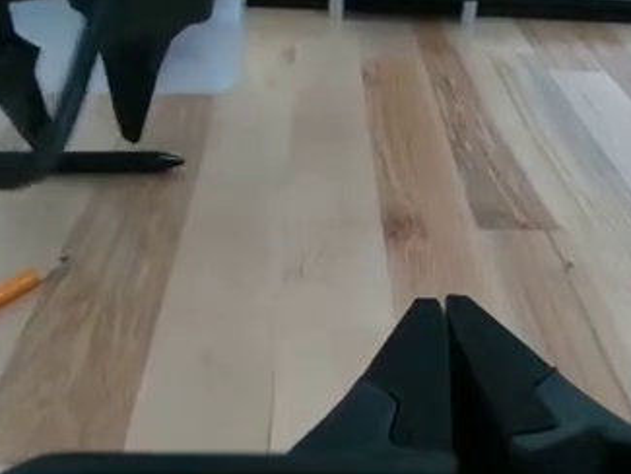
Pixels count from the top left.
point x=443, y=88 → point x=602, y=65 length (millimeters)	135
camera range to point x=216, y=241 (millimeters)	276
sensor-to-point x=280, y=121 distance (millimeters)	363
farther from lens, point x=228, y=366 or point x=37, y=226	point x=37, y=226
point x=602, y=65 vs point x=197, y=352 nearer camera	point x=197, y=352
point x=443, y=88 range from camera (millimeters)	401
